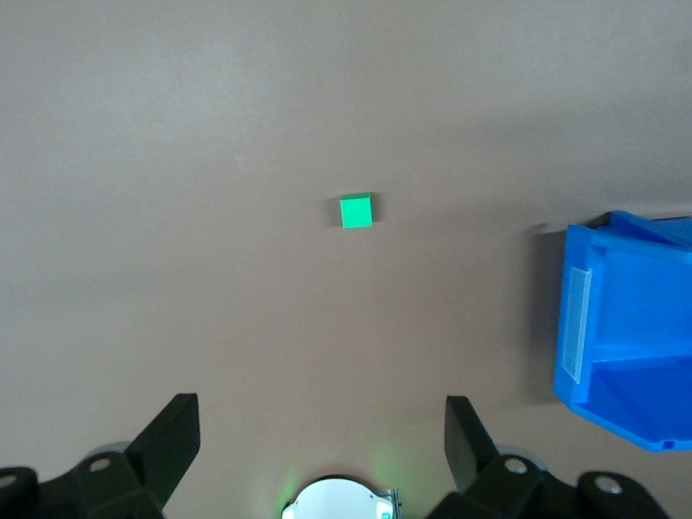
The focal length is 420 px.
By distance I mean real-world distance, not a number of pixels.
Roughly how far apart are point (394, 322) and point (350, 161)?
0.755 feet

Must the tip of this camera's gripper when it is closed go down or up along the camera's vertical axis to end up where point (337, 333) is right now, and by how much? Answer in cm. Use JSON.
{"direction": "down", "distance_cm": 3.7}

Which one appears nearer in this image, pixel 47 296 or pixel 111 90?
pixel 111 90

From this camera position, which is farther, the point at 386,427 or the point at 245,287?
the point at 386,427

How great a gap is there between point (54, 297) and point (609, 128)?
769 millimetres

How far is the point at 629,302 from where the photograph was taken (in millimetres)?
578

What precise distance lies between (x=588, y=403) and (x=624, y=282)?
172 mm

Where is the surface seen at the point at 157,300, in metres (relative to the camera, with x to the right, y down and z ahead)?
(-0.270, 0.050, 0.587)

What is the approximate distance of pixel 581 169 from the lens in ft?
1.714

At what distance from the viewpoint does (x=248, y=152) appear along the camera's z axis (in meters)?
0.524

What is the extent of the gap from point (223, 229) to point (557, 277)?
0.454 metres

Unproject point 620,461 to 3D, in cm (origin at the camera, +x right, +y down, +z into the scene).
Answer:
(42.3, 30.8, 64.8)

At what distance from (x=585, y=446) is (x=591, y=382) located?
13.2cm

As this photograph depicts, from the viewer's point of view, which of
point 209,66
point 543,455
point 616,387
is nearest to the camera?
point 209,66

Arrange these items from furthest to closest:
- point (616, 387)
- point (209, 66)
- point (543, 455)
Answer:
point (543, 455) → point (616, 387) → point (209, 66)

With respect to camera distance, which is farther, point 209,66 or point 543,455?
point 543,455

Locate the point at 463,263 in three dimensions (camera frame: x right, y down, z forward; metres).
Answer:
(0.153, -0.001, 0.565)

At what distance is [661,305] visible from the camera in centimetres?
57.6

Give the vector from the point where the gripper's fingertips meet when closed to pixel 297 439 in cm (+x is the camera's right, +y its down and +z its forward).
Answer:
(-7.1, 21.5, 49.5)

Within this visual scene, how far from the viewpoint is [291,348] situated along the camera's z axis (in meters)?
0.609

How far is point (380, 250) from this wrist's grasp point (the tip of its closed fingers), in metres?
0.408

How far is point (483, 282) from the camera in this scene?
572 millimetres

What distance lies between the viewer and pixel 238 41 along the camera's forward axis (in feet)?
1.592

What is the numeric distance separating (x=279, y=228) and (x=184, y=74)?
0.708 feet

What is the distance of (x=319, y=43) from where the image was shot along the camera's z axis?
0.486 m

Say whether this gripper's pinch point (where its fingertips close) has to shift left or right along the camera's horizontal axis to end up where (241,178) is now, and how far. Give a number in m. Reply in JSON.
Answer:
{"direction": "left", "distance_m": 0.127}

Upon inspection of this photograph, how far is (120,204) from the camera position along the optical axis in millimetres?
545
